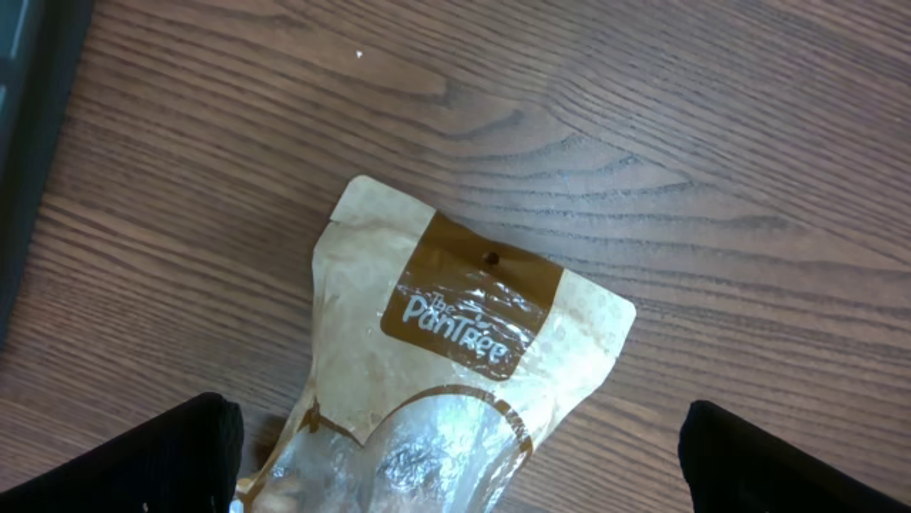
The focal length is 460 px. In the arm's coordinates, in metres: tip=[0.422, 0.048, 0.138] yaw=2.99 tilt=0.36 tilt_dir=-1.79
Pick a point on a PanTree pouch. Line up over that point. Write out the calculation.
PanTree pouch: at (470, 335)
Going straight down, the gripper lands at: (449, 305)
Offset right in the image ≈ 0.010 m
Offset up in the image ≈ -0.015 m
Image right, in the arm's axes = (cos(yaw), sin(yaw)) = (cos(2.99), sin(2.99)) = (-0.989, 0.151)
Image up, in the arm's axes = (-sin(yaw), cos(yaw)) = (-0.151, -0.989)
Move = offset right · image right + offset up · image up = 0.010 · (-0.989, 0.151) + (-0.015) · (-0.151, -0.989) = (-0.008, 0.016) m
Goal = tip + move = (0.422, 0.048) + (-0.008, 0.016) = (0.414, 0.064) m
Length of the move = √((-0.008)² + 0.016²) = 0.018 m
Lined up to begin with (within 0.02 m)? 0.018 < 0.02, so yes
